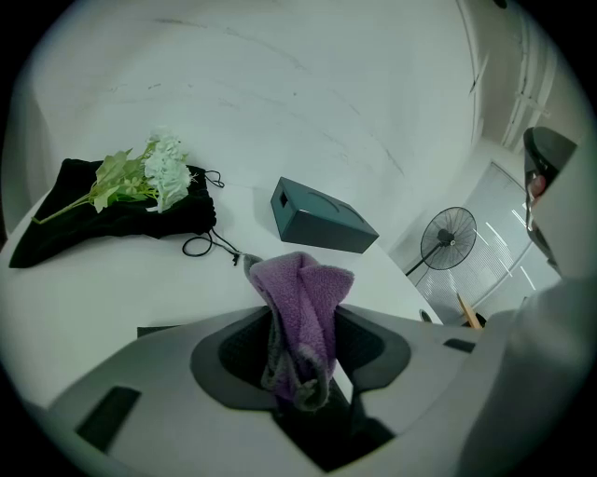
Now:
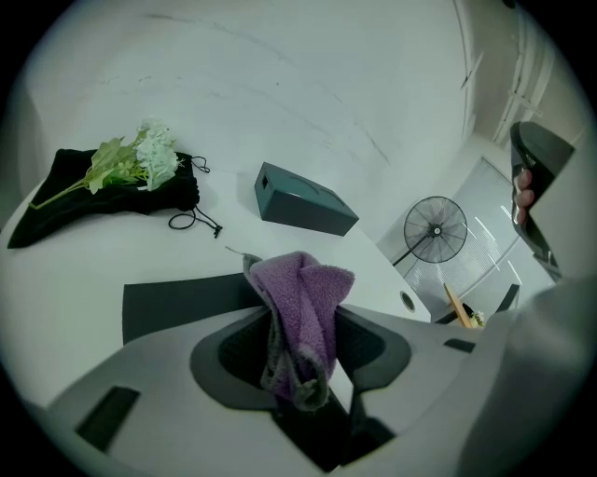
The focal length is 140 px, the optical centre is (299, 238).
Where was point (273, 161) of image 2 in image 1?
[291, 176]
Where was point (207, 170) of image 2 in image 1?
[221, 185]
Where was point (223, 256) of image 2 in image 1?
[243, 286]
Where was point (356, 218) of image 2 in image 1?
[376, 235]
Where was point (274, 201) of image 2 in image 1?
[295, 221]
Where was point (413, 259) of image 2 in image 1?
[425, 268]
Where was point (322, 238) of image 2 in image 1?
[342, 257]
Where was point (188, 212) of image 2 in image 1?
[204, 236]
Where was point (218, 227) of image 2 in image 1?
[237, 253]
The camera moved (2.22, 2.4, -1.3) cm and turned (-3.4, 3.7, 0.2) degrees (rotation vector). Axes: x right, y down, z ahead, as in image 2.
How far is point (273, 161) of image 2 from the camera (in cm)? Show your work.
Same point in image 1: (291, 176)
Lens distortion: too large to triangulate
Depth by eye ≈ 37.2 cm
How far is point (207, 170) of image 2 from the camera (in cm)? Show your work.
Same point in image 1: (221, 185)
Lens distortion: too large to triangulate
Depth by eye ≈ 28.4 cm
